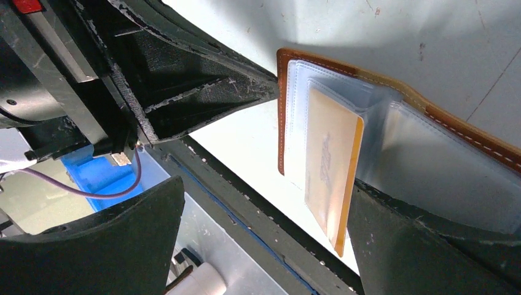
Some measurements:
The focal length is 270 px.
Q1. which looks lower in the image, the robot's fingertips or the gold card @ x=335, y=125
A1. the robot's fingertips

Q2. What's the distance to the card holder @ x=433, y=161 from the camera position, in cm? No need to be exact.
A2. 10 cm

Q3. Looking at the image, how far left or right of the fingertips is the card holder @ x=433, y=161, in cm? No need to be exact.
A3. right 7 cm

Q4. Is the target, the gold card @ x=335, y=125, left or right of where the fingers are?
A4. right

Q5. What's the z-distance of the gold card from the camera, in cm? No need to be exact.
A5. 13 cm

